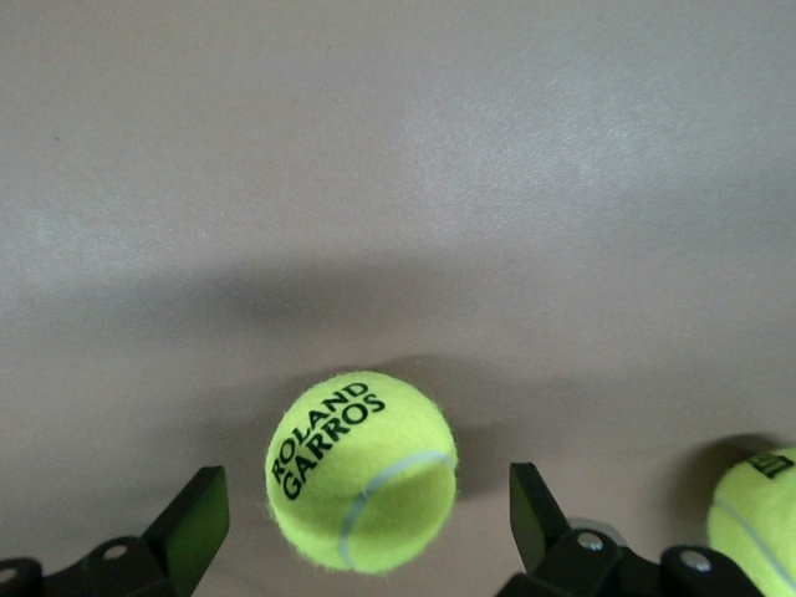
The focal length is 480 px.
Does the tennis ball located at (361, 457) have a width larger than 3 in? Write 1 for yes and 0 for no.

0

At what distance from the camera does the tennis ball located at (361, 457) appear?

~5.6 in

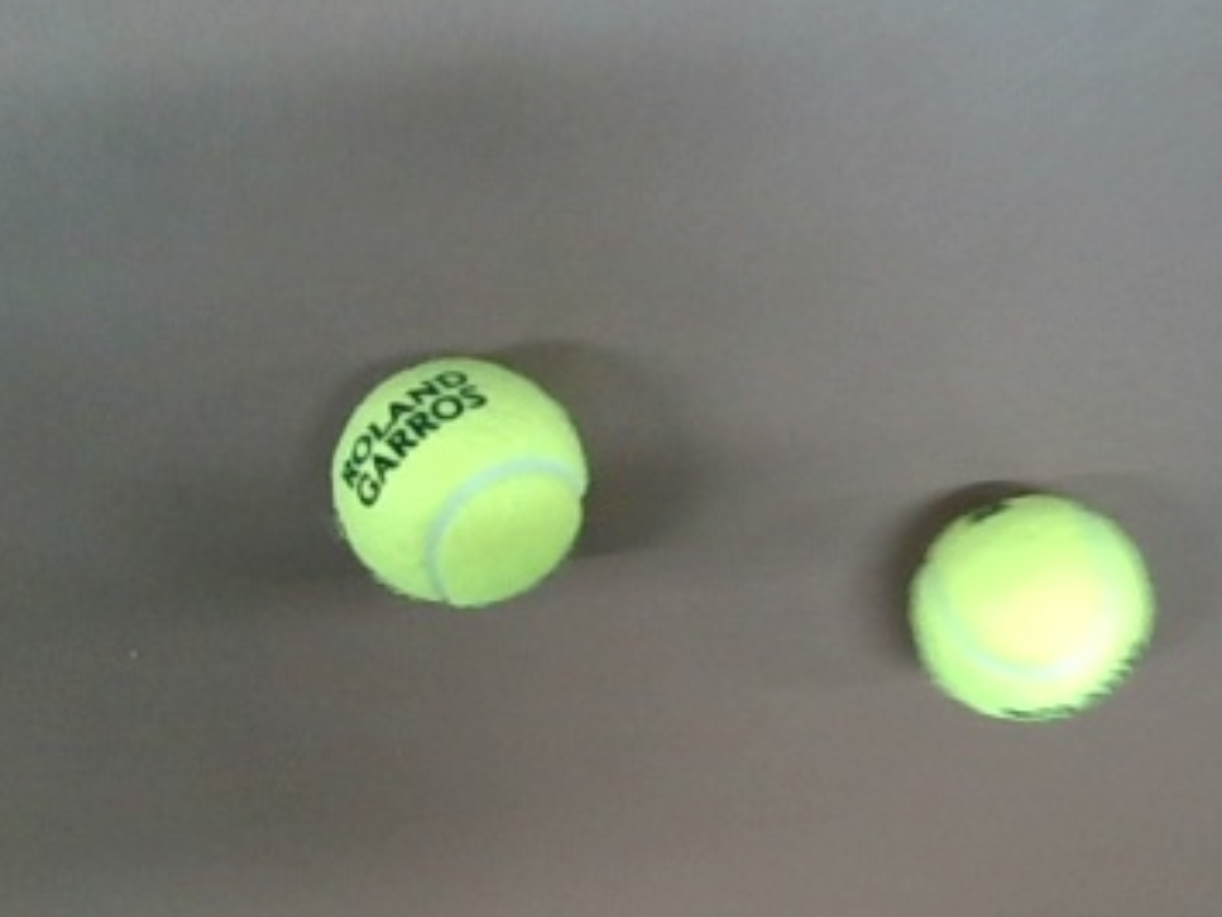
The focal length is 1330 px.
At what distance from the camera does the tennis ball located at (461, 461) appear?

~13.4 in

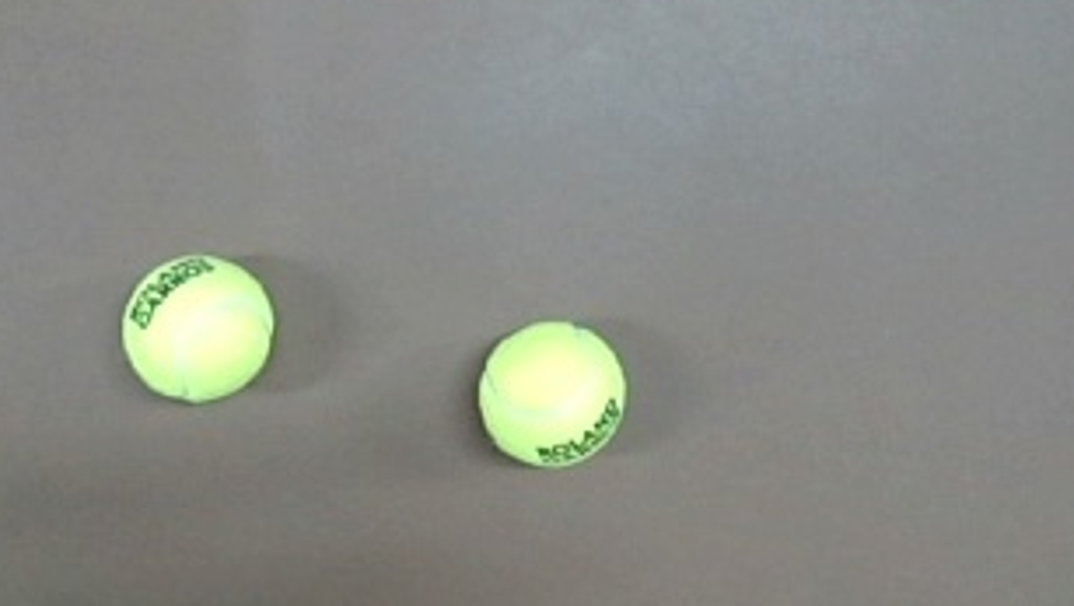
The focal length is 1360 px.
At what distance from the camera does the tennis ball located at (197, 327) appear?

~23.9 in

